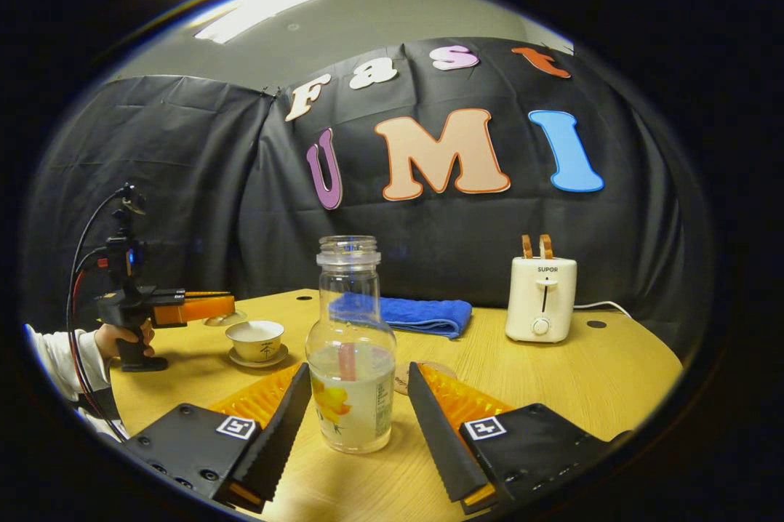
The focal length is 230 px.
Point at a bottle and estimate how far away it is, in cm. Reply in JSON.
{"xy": [350, 344], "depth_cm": 12.3}
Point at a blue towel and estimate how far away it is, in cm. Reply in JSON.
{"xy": [438, 317], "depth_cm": 44.0}
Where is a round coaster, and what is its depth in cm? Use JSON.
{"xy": [402, 371], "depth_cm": 28.3}
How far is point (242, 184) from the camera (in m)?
1.02
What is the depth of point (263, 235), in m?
1.03
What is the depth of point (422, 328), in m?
0.44
